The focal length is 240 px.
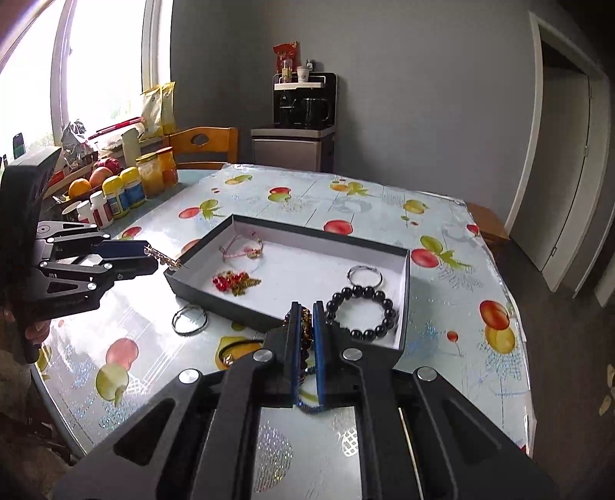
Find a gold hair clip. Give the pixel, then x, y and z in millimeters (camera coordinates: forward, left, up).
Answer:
(163,257), at (195, 132, -4)

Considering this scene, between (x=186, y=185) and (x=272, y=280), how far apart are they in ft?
1.686

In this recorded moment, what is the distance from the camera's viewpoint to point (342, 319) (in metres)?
0.265

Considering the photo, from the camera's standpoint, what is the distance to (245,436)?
0.133ft

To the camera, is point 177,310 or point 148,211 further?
point 148,211

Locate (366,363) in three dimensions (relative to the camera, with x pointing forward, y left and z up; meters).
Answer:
(0.068, -0.020, -0.035)

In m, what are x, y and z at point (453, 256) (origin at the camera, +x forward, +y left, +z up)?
(0.367, -0.268, -0.008)

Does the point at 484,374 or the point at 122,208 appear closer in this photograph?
the point at 484,374

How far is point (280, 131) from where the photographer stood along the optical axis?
1103mm

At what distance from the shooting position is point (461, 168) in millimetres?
1149

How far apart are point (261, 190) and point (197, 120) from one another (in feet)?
3.031

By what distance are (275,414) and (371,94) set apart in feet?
4.865

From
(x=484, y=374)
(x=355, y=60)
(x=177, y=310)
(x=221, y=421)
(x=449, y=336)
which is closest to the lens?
(x=221, y=421)

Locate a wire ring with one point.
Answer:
[189, 319]

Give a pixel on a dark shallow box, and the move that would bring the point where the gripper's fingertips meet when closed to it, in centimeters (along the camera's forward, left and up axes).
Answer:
(406, 292), offset (11.9, -11.5, -0.9)

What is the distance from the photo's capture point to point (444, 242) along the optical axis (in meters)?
0.401

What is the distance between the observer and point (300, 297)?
0.294 meters

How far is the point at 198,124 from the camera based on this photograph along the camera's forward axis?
3.647ft

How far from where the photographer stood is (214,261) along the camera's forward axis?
34.9cm

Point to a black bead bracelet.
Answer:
[361,314]

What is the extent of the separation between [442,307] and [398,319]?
3.11 inches
